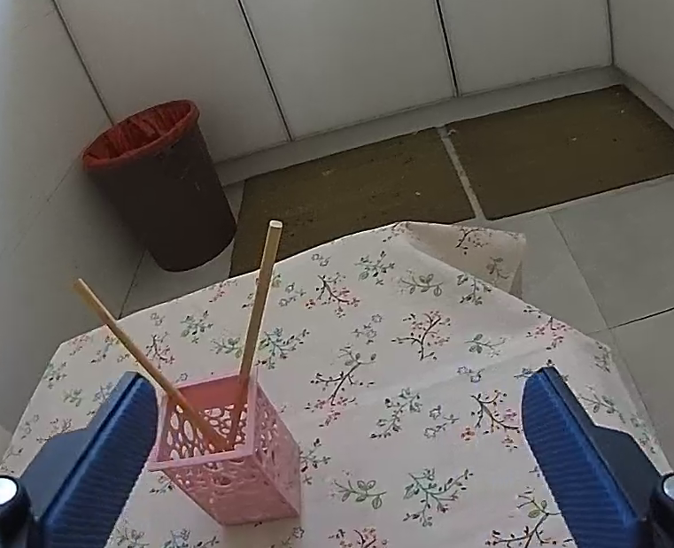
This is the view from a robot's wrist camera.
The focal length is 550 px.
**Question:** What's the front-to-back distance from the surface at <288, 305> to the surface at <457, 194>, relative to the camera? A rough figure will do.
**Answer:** 515 millimetres.

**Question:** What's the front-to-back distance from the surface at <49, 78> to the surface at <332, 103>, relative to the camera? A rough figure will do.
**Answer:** 242 millimetres.

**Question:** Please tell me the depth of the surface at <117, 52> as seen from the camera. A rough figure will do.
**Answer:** 1086 millimetres.

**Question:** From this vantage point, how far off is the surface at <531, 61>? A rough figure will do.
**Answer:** 1139 millimetres.

